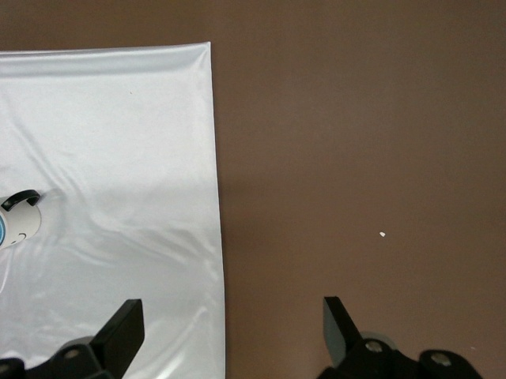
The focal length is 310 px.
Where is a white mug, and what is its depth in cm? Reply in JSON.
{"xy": [20, 213], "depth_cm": 54.1}
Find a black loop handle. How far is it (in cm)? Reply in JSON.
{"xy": [30, 195], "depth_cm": 56.2}
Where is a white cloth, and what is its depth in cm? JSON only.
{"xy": [107, 129], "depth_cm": 56.1}
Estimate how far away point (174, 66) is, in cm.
54.1
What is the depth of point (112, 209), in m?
0.581
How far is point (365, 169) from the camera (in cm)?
55.4
